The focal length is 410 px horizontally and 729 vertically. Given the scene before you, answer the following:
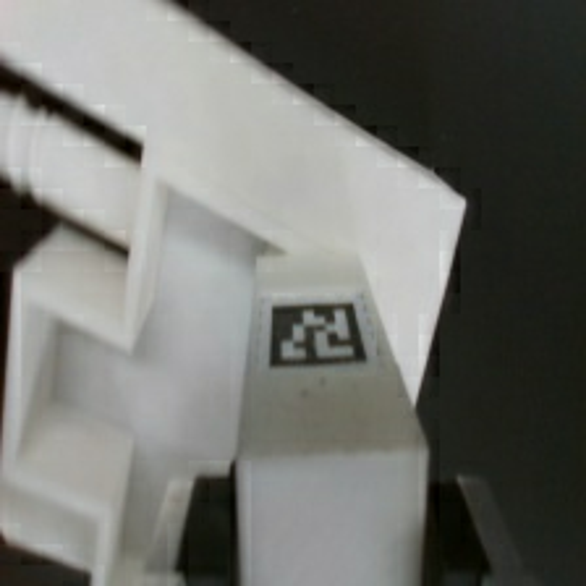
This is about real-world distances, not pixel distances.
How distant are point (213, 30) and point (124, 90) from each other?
0.034 m

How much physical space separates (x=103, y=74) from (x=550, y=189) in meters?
0.151

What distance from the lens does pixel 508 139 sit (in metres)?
0.148

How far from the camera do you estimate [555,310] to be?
161mm

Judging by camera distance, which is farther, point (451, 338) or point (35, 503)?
point (451, 338)

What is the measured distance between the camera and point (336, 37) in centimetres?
13.8

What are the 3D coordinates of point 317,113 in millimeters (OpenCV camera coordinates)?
(6, -28, 116)

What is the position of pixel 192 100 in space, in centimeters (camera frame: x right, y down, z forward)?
(-2.9, -2.9, 11.5)

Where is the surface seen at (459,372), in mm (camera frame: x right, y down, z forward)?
(64, 19, 163)

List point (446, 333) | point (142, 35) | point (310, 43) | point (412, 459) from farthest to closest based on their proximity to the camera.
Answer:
point (446, 333) → point (310, 43) → point (142, 35) → point (412, 459)

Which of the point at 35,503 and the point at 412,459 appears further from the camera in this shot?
the point at 35,503

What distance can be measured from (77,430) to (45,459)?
0.013m

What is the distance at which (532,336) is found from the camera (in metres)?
0.162

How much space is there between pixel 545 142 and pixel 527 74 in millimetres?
16

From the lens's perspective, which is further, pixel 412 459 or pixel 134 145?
pixel 134 145

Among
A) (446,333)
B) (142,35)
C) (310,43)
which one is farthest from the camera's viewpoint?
(446,333)

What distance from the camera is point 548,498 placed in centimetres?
17.6

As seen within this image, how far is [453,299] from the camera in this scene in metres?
0.158

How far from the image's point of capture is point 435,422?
0.167 m

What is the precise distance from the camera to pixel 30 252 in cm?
14.5

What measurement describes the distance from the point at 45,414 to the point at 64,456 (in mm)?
14

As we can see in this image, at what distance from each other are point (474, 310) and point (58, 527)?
15.7 centimetres

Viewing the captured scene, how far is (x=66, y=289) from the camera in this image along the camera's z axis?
12.6 cm
